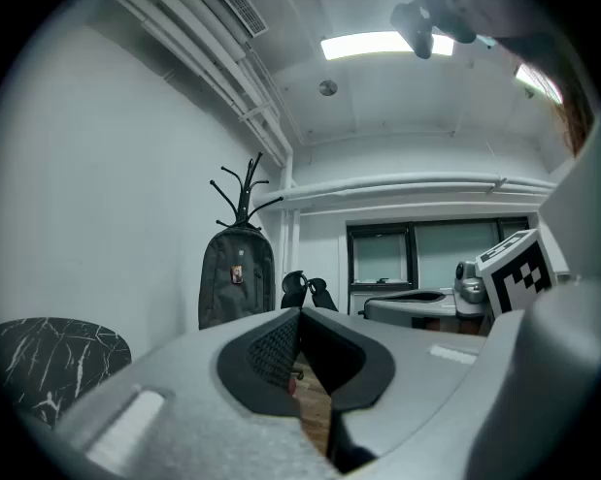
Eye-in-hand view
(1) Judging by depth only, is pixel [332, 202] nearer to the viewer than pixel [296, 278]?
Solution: no
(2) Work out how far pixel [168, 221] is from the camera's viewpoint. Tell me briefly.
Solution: Pixel [168, 221] sits 88.3 cm from the camera.
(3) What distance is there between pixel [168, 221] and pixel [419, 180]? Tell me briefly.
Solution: Measured in 3D, the distance from pixel [168, 221] to pixel [419, 180] is 229.1 cm.
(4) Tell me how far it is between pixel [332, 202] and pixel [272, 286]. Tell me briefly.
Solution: Between pixel [332, 202] and pixel [272, 286], the distance is 144.2 cm.
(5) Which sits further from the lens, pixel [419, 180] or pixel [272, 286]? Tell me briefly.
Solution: When pixel [272, 286] and pixel [419, 180] are compared by camera distance, the farther is pixel [419, 180].
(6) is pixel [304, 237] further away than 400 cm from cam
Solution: no
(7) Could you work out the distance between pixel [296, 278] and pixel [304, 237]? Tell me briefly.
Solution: The distance from pixel [296, 278] to pixel [304, 237] is 94.8 cm.
